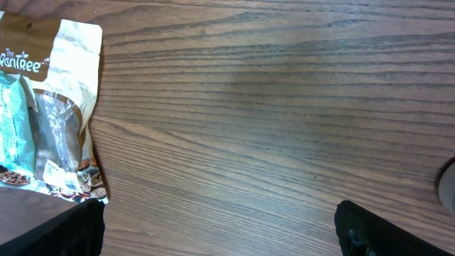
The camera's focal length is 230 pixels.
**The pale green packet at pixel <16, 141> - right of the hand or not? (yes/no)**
No.

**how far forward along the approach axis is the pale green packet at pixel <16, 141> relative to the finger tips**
The axial distance from the jaws to the pale green packet at pixel <16, 141> is 6.1 in.

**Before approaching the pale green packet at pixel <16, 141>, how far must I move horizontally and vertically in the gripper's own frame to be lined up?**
Aligning the claw with the pale green packet at pixel <16, 141> in gripper coordinates takes 9.4 in to the left and 2.0 in down.

